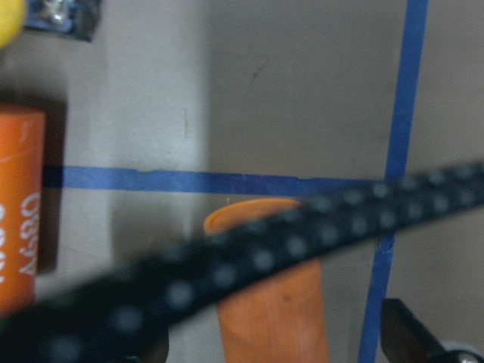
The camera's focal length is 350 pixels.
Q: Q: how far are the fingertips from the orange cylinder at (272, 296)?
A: Approximately 16 millimetres.
